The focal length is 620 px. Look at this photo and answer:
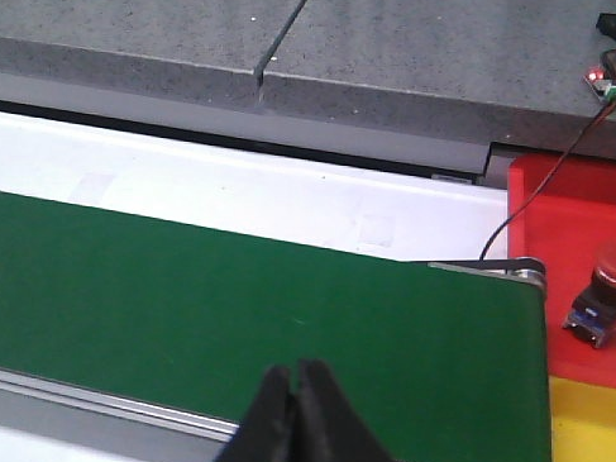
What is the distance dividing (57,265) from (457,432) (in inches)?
11.08

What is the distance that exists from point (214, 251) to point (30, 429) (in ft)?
0.556

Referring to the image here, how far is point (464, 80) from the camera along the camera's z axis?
1.892 ft

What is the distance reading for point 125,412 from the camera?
358mm

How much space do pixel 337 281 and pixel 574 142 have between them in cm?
26.4

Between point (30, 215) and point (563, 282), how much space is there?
0.426m

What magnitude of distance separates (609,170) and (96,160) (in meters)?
0.489

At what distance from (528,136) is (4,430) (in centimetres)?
47.6

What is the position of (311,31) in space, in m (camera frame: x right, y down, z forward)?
(0.004, -0.205, 0.645)

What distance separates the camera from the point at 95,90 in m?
0.646

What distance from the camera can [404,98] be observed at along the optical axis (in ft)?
1.847

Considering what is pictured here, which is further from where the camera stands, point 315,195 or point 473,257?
point 315,195

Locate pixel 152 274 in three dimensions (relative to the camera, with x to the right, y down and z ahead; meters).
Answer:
(-0.106, 0.029, 0.422)

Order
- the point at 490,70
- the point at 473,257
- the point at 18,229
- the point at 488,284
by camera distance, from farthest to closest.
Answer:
the point at 490,70 > the point at 473,257 > the point at 18,229 > the point at 488,284

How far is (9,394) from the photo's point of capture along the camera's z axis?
0.417m

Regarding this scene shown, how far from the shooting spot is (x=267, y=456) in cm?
8.0

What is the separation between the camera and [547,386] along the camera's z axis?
1.208ft

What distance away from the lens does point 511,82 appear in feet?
1.885

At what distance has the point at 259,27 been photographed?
65.0cm

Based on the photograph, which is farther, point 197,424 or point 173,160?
point 173,160

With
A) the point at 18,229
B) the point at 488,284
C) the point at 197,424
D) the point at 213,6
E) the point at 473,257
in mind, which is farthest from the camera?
the point at 213,6

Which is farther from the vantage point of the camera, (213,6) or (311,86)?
(213,6)

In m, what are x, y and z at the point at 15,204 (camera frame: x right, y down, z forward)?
(-0.222, -0.020, 0.471)
